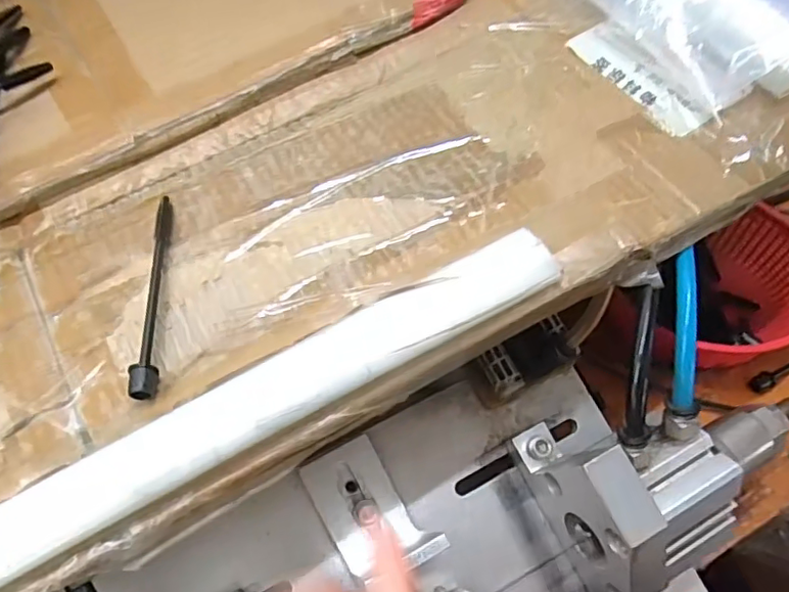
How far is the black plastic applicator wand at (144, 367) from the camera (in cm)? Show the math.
Edge pixels: (162, 196), (143, 401)
Physical size ~ 8.7 cm
Size in pixels = sqrt((162 - 143)**2 + (401 - 196)**2) = 206 px
Focal length ~ 590 px
Depth = focal length * physical size / size in pixels = 590 * 8.7 / 206 = 24.9 cm
